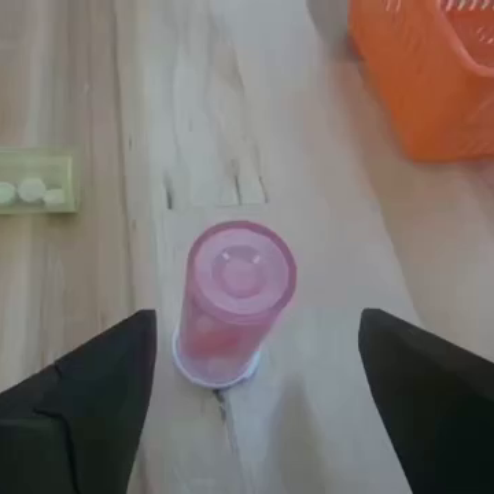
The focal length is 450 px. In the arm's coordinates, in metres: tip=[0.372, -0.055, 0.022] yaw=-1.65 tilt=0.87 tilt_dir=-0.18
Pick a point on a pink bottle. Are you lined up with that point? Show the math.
Pink bottle: at (233, 302)
Going straight down, the gripper lands at: (259, 324)
Offset right in the picture ≈ -0.010 m
Offset up in the picture ≈ -0.002 m
Picture right, in the arm's axes = (cos(yaw), sin(yaw)) = (cos(-1.65), sin(-1.65)) = (-0.079, -0.997)
Picture up, in the arm's axes = (-sin(yaw), cos(yaw)) = (0.997, -0.079)
Move = offset right × picture right + offset up × picture up = -0.010 × (-0.079, -0.997) + (-0.002) × (0.997, -0.079) = (-0.001, 0.010) m
New position = tip + move = (0.372, -0.055) + (-0.001, 0.010) = (0.371, -0.045) m
Length of the move = √((-0.001)² + 0.010²) = 0.010 m
Lined up (within 0.02 m)? 0.010 < 0.02, so yes
